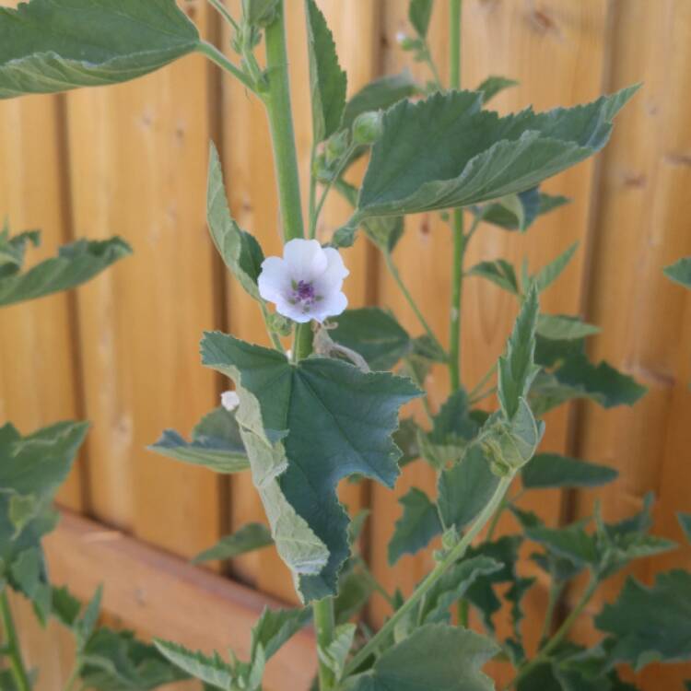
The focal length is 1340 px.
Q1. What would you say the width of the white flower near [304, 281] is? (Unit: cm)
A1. Roughly 3.3 cm

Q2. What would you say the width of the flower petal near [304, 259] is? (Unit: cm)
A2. Roughly 1.7 cm

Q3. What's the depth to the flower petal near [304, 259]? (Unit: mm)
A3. Roughly 496 mm

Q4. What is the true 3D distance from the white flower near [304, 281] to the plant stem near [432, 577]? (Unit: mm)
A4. Roughly 141 mm

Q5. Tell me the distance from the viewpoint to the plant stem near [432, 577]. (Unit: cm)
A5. Roughly 55.2 cm

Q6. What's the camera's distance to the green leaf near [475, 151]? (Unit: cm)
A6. Roughly 50.8 cm

